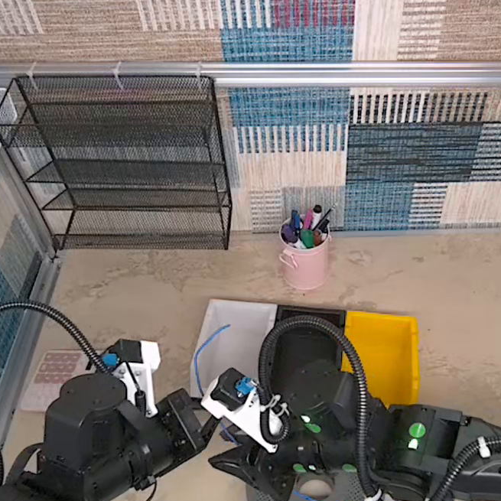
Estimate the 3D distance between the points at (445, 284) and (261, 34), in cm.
57.6
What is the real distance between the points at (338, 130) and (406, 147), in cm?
13.8
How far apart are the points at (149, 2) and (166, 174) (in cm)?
34.0
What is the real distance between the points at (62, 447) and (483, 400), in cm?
71.0
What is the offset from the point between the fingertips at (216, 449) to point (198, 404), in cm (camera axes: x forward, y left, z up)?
-8.2, 0.6, 6.9
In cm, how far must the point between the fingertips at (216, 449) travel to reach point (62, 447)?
22.6
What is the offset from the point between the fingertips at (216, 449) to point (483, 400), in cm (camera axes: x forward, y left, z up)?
30.1, -40.5, 0.1
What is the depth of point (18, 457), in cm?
50.4
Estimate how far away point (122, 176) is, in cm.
114.8
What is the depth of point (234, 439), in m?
0.687
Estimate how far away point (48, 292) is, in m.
1.163
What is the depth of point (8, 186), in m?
1.111
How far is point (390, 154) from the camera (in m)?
1.140
